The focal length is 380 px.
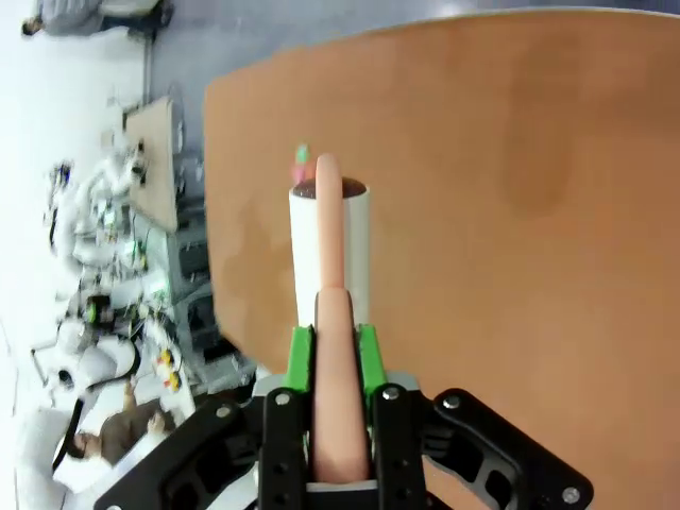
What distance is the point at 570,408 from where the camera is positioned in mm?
291

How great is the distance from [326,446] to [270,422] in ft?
0.061

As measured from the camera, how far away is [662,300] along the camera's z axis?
218mm

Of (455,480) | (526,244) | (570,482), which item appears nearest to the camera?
(570,482)

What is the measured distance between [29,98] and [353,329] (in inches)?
205.74

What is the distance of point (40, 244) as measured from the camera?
3.657 meters

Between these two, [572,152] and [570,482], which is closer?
[570,482]

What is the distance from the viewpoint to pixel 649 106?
0.198m

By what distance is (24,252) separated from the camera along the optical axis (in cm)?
351.4

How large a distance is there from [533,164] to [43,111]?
5.168 meters

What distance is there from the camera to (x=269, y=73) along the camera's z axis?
0.572 metres

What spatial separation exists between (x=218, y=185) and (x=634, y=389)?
80.3 cm

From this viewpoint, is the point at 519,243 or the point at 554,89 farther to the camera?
the point at 519,243

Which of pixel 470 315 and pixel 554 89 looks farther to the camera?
pixel 470 315

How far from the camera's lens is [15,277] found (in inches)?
135.59

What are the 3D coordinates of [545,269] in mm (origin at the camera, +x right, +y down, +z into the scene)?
(176, 6, 298)

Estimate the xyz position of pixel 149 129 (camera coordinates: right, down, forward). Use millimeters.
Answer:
(-990, -691, 1734)

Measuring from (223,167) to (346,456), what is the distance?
29.37 inches

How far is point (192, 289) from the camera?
177.9cm

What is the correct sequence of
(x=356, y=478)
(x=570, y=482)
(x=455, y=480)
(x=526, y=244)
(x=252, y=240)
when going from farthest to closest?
(x=252, y=240) > (x=455, y=480) > (x=526, y=244) > (x=356, y=478) > (x=570, y=482)

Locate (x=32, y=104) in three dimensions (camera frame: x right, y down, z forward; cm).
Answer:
(-371.3, -190.2, 324.6)

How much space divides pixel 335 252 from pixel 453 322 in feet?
0.825

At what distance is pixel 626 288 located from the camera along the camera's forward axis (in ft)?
0.794
